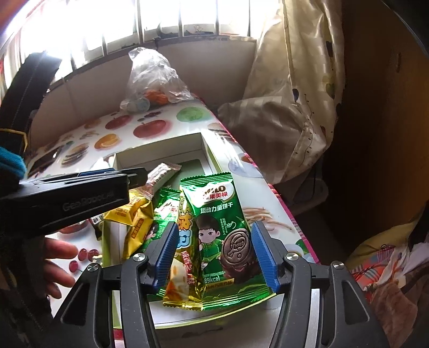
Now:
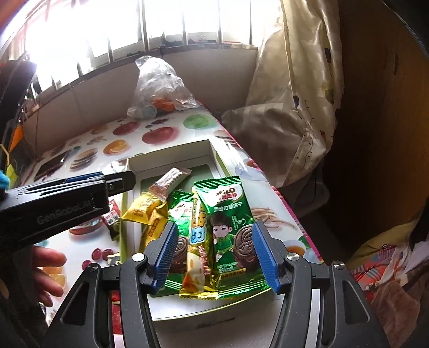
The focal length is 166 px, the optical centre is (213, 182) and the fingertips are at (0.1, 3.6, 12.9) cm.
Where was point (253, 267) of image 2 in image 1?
[242, 277]
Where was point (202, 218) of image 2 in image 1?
[188, 219]
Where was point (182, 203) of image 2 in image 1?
[170, 201]
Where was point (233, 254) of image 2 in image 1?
[220, 262]
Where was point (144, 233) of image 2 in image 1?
[127, 234]
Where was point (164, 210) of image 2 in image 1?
[148, 209]
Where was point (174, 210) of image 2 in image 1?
[160, 209]
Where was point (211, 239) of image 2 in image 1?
[197, 244]
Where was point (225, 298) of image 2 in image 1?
[211, 310]
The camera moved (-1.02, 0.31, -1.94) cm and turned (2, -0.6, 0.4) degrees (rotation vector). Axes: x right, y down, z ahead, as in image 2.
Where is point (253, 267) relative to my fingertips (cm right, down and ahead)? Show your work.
Match in image 1: (242, 277)
Lens distortion: too large to triangulate
Depth ≈ 12.9 cm
Right of the camera ≈ 3.5 cm
Down from the camera ≈ 7.6 cm
From the fingertips = (right, down, depth) - fingertips = (3.5, 7.6, 12.9) - (0.1, 3.6, 12.9) = (3.4, 4.0, 0.0) cm
Would the fingertips close on that exact spot? no
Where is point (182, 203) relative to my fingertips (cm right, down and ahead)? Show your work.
Match in image 1: (170, 201)
Lens distortion: too large to triangulate
Depth ≈ 21.3 cm
Right of the camera = (x - centre x) * depth / focal length = (182 - 213) * 21.3 / 166 = -4.0 cm
Down from the camera = (y - centre y) * depth / focal length = (203 - 182) * 21.3 / 166 = 2.7 cm
From the fingertips = (right, down, depth) - fingertips = (-4.0, 2.7, 21.3) - (0.1, 3.6, 12.9) = (-4.1, -0.9, 8.4) cm
Would the fingertips close on that exact spot? no
